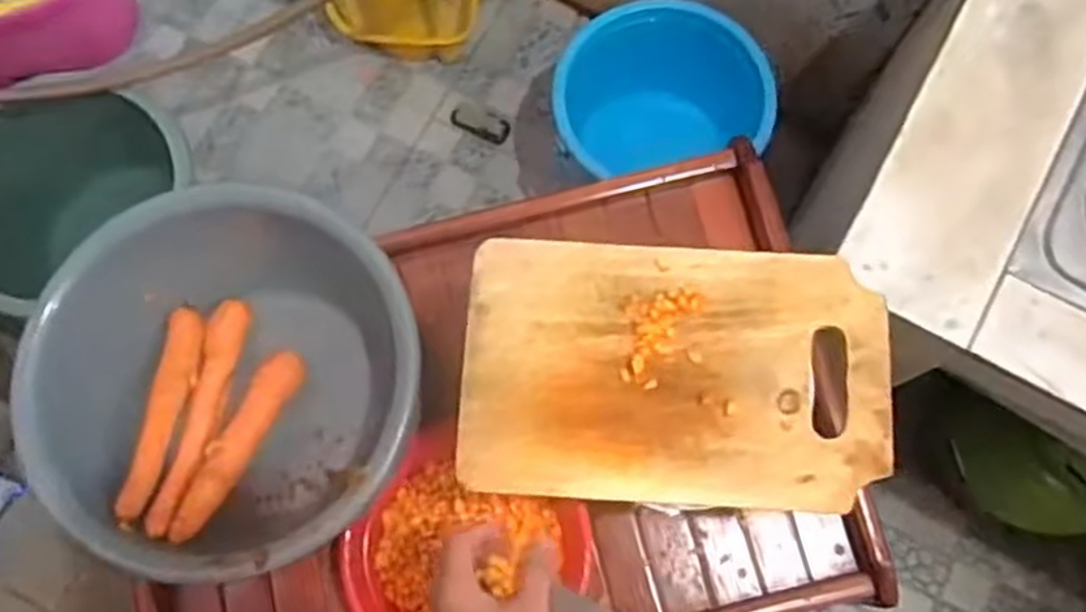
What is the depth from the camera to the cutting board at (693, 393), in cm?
62.4
